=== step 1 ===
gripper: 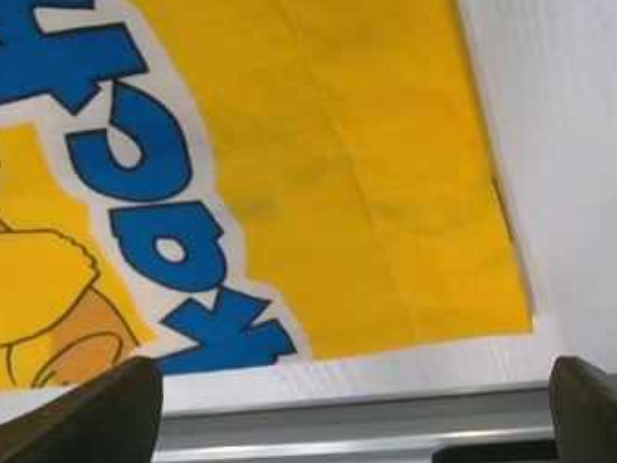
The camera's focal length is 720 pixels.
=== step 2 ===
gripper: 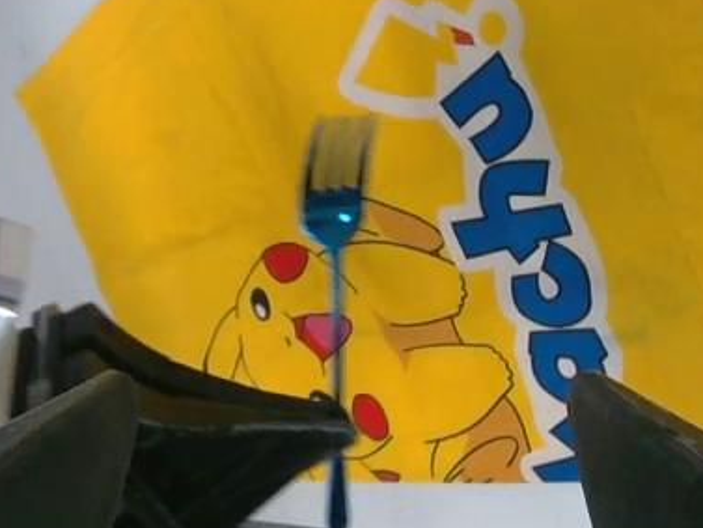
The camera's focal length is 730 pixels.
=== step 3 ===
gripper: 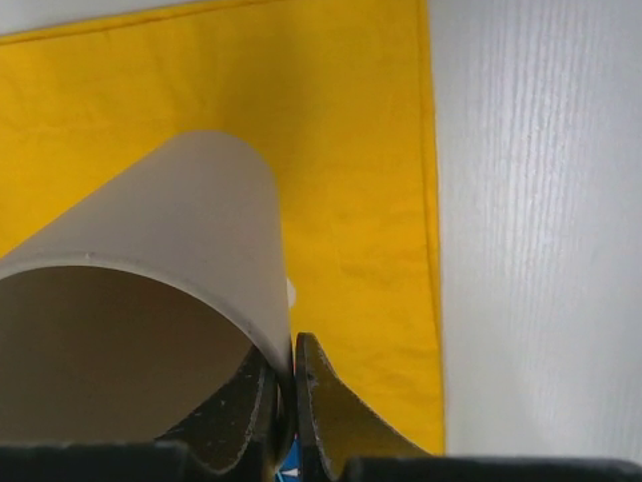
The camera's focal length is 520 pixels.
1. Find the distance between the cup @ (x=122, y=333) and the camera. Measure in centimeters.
approximately 19 centimeters
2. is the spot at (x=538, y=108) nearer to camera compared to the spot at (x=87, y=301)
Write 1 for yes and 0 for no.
0
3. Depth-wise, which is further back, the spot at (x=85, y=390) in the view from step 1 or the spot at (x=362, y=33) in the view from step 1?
the spot at (x=362, y=33) in the view from step 1
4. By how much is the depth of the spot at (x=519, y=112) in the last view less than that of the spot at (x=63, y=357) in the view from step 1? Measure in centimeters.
10 centimeters
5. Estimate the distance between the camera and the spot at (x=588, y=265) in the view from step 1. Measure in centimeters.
approximately 24 centimeters
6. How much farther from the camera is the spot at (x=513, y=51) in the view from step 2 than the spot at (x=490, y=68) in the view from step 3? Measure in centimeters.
11 centimeters
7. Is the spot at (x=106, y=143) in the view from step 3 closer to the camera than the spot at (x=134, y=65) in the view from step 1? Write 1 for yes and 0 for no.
0
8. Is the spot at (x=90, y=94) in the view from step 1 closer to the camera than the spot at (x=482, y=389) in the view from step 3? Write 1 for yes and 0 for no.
1
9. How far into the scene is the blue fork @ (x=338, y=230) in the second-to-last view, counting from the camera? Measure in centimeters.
approximately 27 centimeters
